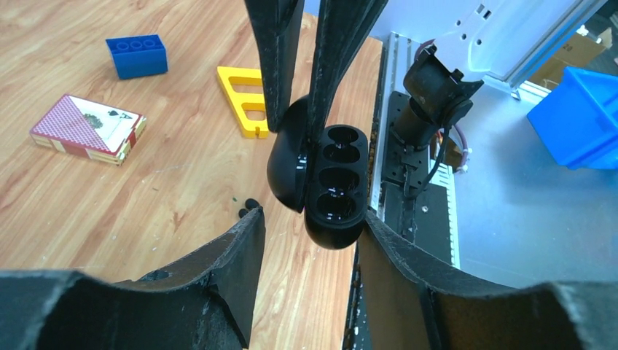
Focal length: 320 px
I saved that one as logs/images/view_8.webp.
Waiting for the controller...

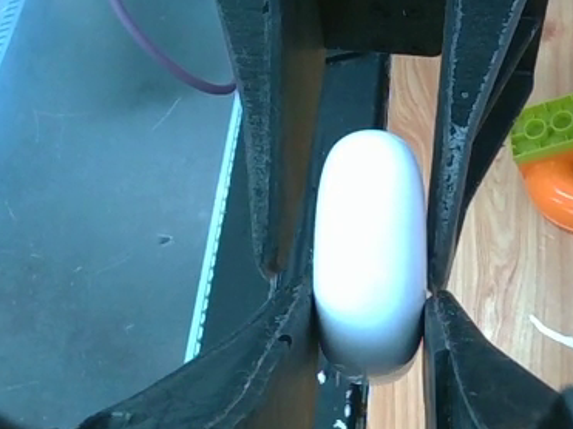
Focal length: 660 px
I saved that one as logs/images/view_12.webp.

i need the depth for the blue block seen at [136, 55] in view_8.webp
Approximately 0.404 metres.

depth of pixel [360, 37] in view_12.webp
Approximately 0.195 metres.

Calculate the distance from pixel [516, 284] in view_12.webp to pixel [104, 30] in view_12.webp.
Approximately 0.512 metres.

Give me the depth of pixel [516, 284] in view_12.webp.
Approximately 0.367 metres.

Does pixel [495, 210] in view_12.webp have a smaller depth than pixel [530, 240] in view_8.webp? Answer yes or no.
Yes.

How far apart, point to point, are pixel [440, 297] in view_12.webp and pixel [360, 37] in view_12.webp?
Approximately 0.094 metres.

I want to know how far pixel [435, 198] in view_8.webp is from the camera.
Approximately 0.454 metres.

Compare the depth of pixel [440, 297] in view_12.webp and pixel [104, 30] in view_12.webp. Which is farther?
Pixel [104, 30] in view_12.webp.

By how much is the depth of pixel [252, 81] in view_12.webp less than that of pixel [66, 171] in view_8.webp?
0.182 metres.

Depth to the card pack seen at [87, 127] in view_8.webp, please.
Approximately 0.348 metres.

